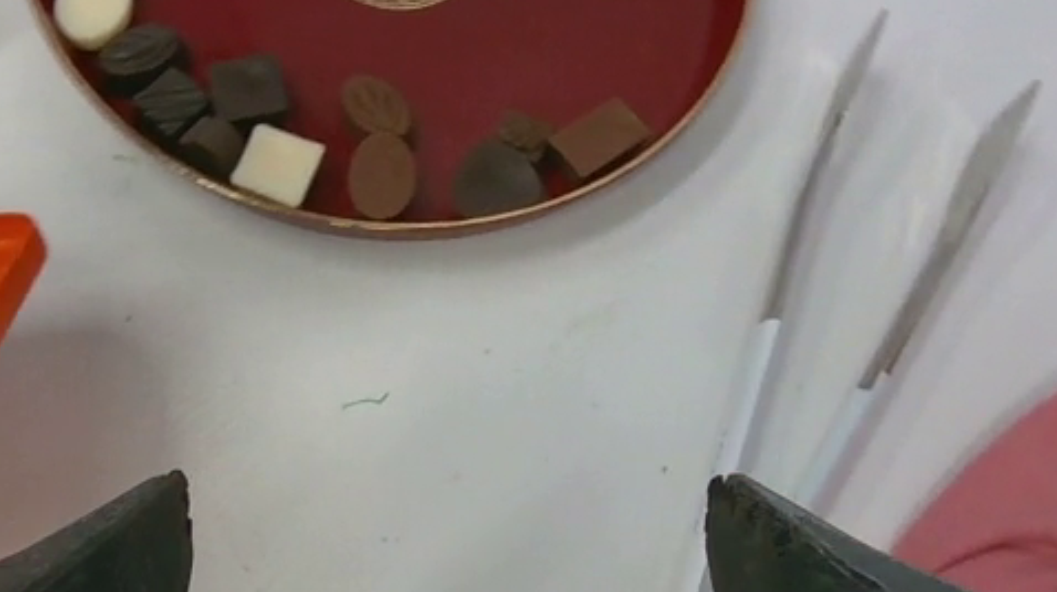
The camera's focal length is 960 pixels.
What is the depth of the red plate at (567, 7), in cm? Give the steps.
Physical size ≈ 22.2 cm
Opposite edges: (189, 44), (735, 44)
Size in pixels = 735 - 189 = 546 px
Depth = focal length × physical size / size in pixels = 960 × 22.2 / 546 = 39.0 cm
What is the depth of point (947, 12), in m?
0.430
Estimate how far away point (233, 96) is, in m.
0.359
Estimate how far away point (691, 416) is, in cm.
35.6
